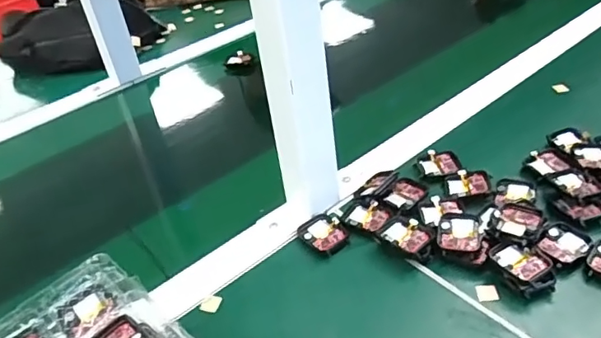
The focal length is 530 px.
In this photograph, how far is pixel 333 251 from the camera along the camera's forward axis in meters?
0.477

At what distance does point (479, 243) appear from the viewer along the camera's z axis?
451 mm

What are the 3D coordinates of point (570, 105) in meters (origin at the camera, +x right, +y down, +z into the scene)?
(0.323, -0.076, 0.634)

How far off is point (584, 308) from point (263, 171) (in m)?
0.351

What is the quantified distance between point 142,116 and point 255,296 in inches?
19.61

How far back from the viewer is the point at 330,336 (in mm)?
419

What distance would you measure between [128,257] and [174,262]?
0.051 m

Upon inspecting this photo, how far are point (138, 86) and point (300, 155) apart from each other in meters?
0.444

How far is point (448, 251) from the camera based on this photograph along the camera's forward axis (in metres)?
0.453

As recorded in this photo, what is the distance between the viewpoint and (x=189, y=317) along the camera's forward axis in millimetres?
448

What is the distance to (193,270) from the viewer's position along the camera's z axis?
0.481 meters

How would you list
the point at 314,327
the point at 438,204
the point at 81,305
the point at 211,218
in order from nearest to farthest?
the point at 81,305 → the point at 314,327 → the point at 438,204 → the point at 211,218

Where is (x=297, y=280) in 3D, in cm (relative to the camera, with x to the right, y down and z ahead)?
(-0.3, 9.7, 46.4)

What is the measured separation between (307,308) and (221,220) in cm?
19.6

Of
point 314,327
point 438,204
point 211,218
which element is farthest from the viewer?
point 211,218

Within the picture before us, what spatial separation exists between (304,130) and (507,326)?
226 mm

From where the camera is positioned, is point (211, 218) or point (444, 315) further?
point (211, 218)

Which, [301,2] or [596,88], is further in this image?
[596,88]

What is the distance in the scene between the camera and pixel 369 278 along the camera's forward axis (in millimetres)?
454

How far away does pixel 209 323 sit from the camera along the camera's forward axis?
442 mm

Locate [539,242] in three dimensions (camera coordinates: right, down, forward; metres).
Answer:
(0.207, 0.064, 0.459)

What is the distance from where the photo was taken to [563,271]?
1.413ft

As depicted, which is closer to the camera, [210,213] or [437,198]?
[437,198]
